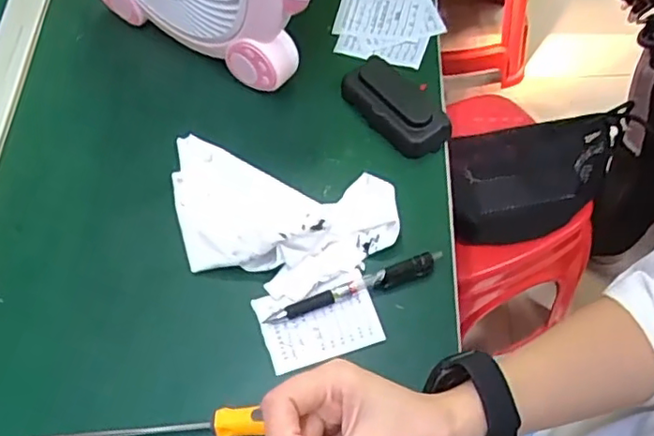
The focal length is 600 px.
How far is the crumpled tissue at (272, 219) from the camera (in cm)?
48.4
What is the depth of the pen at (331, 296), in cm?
46.8
